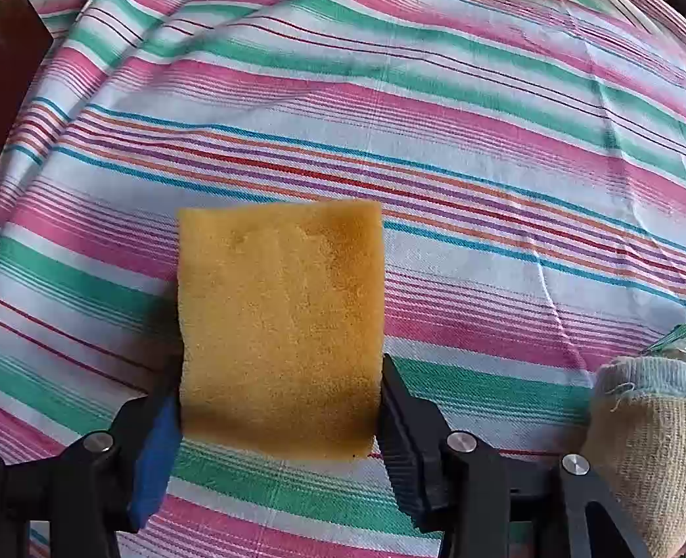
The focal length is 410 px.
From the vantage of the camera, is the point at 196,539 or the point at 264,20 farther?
the point at 264,20

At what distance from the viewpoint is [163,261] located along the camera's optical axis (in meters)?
0.136

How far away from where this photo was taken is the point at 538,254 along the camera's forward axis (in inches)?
5.80

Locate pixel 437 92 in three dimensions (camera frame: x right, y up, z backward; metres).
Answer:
(0.048, 0.087, -0.176)

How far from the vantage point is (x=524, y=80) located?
7.29 inches

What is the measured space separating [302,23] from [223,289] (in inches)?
6.38

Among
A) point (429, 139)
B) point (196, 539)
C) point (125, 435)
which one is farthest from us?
point (429, 139)

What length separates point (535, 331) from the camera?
13.6 centimetres

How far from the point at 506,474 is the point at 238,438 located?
0.216 feet

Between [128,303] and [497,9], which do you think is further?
[497,9]

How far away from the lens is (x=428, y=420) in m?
0.090

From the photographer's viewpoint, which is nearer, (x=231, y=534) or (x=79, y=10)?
(x=231, y=534)

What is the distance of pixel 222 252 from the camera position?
3.98 inches

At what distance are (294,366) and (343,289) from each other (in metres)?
0.023

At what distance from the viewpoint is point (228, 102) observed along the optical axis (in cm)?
16.7

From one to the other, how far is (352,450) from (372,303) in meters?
0.040

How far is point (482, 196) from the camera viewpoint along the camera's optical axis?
6.12 inches

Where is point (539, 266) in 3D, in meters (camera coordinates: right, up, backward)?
(0.078, 0.004, -0.146)

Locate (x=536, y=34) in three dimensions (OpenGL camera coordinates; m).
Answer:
(0.132, 0.151, -0.204)

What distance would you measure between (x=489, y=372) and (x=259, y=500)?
85 millimetres

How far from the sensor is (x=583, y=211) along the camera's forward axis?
0.157 meters

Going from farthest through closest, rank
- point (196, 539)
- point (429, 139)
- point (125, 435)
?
point (429, 139)
point (196, 539)
point (125, 435)

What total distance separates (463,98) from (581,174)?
0.224 feet
